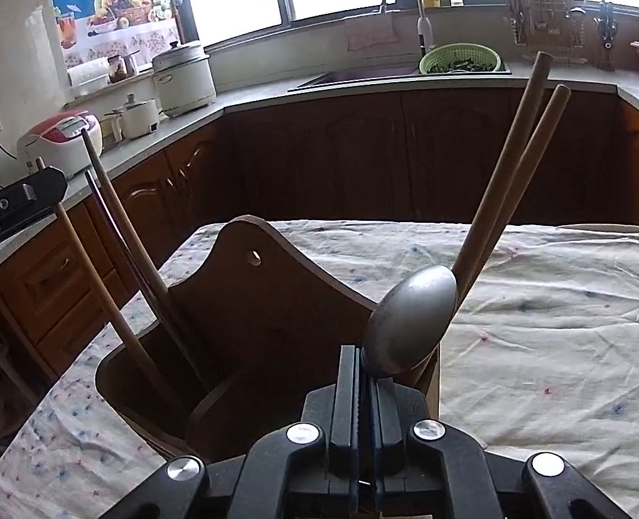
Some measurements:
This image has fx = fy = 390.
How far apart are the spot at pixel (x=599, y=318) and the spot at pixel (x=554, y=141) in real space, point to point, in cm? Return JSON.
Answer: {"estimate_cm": 98.5}
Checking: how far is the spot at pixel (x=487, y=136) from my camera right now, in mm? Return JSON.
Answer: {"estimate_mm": 1114}
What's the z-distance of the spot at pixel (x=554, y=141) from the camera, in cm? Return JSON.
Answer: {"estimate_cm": 101.5}
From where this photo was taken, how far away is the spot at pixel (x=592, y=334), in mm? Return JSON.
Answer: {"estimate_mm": 263}
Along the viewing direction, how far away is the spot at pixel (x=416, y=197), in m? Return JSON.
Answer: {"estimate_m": 1.352}
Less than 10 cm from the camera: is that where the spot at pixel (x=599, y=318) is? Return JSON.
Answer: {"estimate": false}
